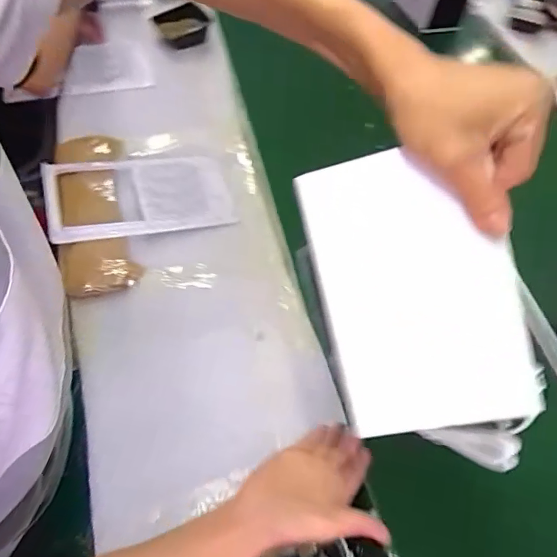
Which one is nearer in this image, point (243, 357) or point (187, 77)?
point (243, 357)

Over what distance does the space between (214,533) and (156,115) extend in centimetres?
100.3

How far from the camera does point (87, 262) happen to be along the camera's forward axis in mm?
816

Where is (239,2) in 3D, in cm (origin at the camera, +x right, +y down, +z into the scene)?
(-3.0, -21.1, 35.5)

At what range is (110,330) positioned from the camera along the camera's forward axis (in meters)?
0.778

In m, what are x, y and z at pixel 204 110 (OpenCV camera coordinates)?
(-0.185, -0.418, 1.155)

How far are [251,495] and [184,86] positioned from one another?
106.5cm

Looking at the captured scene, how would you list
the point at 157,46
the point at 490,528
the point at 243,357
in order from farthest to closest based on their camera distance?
the point at 157,46
the point at 490,528
the point at 243,357

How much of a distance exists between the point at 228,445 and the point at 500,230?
556 millimetres

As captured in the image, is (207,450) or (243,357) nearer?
(207,450)

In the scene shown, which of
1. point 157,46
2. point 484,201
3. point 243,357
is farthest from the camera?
point 157,46

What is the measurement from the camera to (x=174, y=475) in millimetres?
677

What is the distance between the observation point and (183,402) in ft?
2.455

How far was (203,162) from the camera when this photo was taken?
3.380 ft

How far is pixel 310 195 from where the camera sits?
0.341 meters

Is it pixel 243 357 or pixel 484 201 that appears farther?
pixel 243 357

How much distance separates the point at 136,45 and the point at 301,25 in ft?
3.602

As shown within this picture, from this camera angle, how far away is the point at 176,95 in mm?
1185

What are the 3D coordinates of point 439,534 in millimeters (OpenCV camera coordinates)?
(312, 495, 896)

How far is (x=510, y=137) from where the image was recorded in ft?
0.917

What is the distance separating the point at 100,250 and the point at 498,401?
711mm

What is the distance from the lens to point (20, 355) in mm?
305
